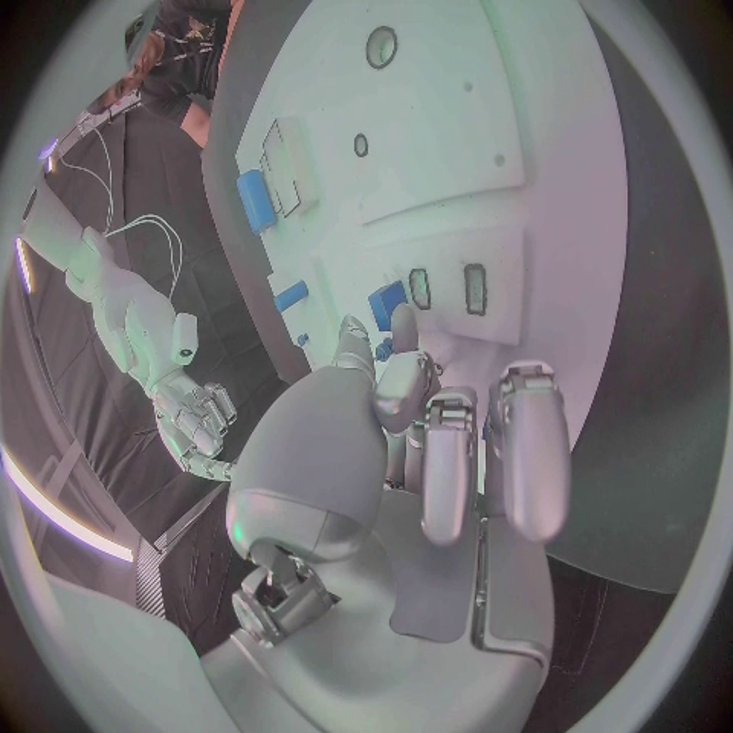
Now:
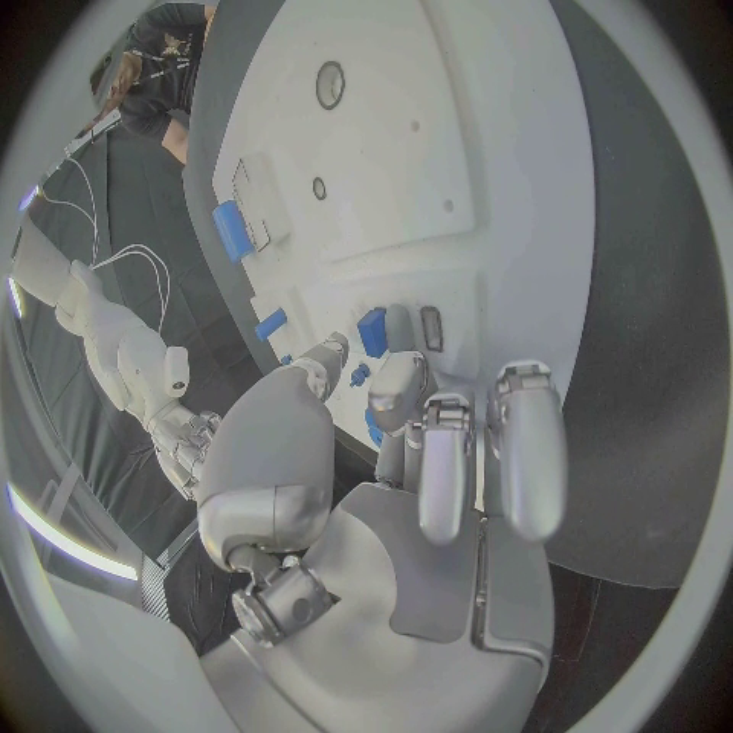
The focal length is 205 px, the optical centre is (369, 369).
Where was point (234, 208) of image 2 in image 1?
[259, 177]
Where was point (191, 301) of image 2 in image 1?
[203, 285]
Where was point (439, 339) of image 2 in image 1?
[481, 301]
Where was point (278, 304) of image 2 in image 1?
[299, 276]
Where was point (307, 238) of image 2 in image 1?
[340, 201]
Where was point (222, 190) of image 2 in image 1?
[246, 161]
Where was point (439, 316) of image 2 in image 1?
[484, 275]
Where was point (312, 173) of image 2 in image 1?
[354, 130]
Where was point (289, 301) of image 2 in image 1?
[312, 271]
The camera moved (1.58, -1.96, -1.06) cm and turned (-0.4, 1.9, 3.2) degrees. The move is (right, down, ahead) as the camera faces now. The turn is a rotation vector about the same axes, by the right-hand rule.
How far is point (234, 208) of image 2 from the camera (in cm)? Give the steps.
Same point in image 1: (259, 177)
Lens distortion: too large to triangulate
Estimated depth ≈ 18.2 cm
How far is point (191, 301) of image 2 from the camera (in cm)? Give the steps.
Same point in image 1: (203, 285)
Lens distortion: too large to triangulate
Estimated depth ≈ 73.4 cm
